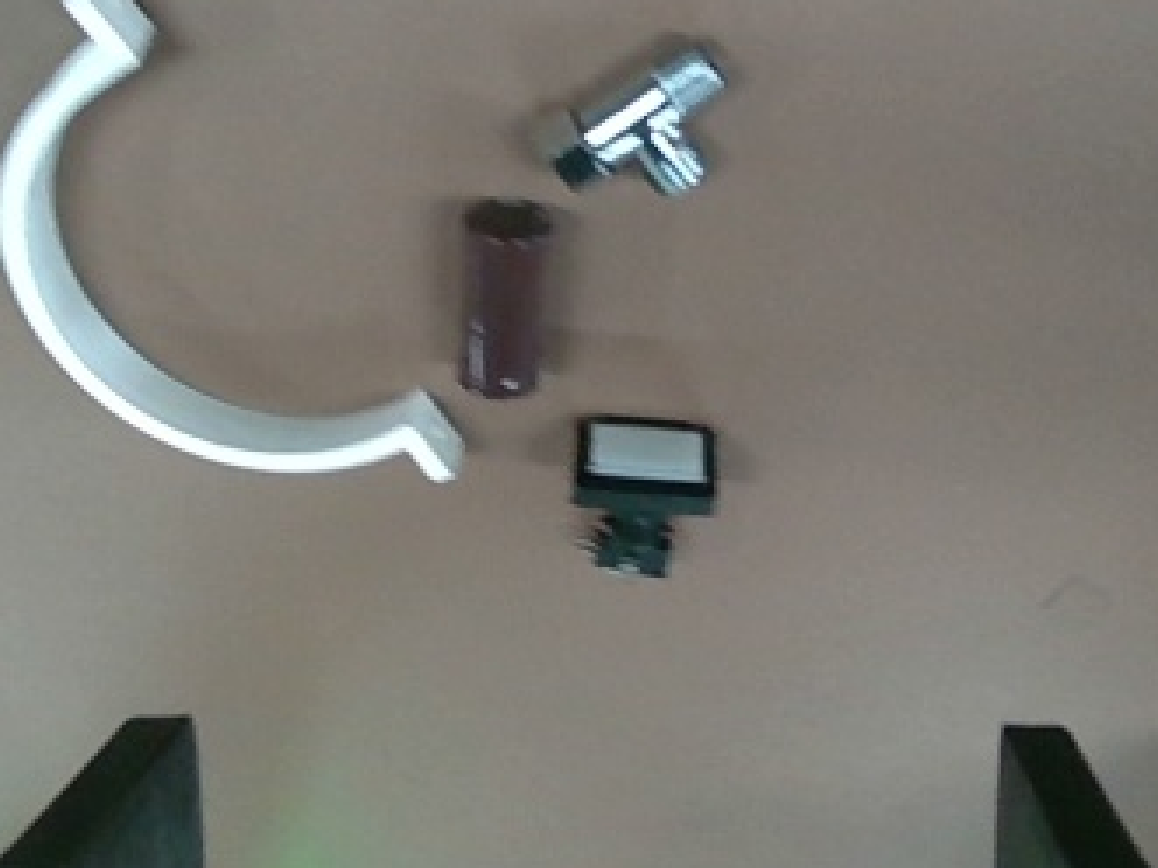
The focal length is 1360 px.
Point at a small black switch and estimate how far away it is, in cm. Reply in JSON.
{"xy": [641, 470], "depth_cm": 46.9}
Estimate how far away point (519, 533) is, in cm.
51.5
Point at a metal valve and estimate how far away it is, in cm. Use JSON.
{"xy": [641, 117], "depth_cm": 41.6}
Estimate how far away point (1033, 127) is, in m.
0.441
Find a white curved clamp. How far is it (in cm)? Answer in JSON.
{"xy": [103, 365], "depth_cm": 45.7}
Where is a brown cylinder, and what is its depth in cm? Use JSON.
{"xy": [505, 299], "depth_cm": 43.9}
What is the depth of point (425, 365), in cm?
47.8
